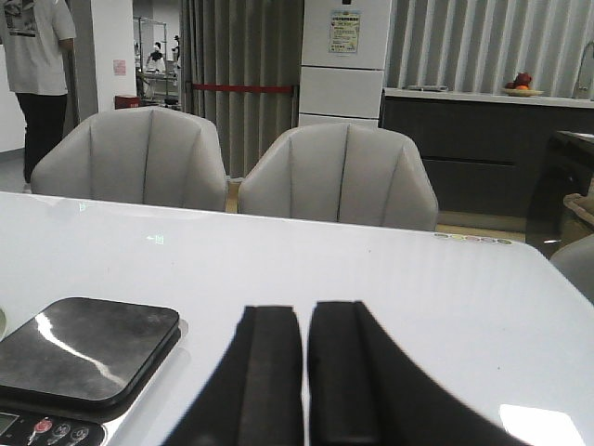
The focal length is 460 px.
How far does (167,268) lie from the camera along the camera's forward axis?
65.6cm

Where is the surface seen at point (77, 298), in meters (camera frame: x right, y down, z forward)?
(-0.227, 0.091, 0.483)

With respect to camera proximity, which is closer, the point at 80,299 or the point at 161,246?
the point at 80,299

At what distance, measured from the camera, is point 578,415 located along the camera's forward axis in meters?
0.408

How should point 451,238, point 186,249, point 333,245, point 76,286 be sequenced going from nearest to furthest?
1. point 76,286
2. point 186,249
3. point 333,245
4. point 451,238

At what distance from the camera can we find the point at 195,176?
3.786 feet

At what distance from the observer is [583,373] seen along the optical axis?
1.540 feet

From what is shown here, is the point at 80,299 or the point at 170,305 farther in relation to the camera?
the point at 170,305

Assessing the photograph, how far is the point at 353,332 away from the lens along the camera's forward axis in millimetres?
115

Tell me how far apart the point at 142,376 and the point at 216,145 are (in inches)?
34.43

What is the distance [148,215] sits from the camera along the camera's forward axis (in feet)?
2.903

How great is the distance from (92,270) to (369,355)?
24.19 inches

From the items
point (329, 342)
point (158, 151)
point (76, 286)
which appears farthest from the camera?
point (158, 151)

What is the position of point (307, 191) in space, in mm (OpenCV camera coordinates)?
(35, -52, 1177)

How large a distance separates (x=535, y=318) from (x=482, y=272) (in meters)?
0.134

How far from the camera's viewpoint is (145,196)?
4.083 feet

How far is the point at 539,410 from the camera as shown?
0.414 meters

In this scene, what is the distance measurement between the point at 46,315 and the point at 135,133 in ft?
2.823

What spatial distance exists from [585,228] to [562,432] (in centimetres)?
130.7

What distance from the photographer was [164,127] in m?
1.225

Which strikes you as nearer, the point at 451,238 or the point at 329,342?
the point at 329,342

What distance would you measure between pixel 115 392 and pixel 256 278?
0.304 metres

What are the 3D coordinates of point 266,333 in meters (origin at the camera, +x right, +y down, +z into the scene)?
(-0.007, 0.029, 0.110)
